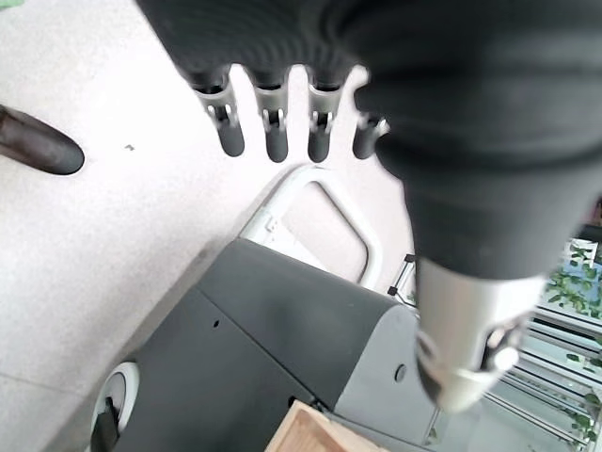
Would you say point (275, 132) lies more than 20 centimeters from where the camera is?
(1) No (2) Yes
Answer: 1
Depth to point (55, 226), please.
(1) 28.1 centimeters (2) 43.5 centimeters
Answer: 2
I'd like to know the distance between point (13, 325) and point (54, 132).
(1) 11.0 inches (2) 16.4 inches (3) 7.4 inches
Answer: 1
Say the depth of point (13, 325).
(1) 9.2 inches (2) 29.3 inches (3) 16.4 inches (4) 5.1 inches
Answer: 3
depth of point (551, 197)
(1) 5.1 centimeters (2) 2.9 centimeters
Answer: 1
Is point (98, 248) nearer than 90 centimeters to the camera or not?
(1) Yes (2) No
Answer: 1
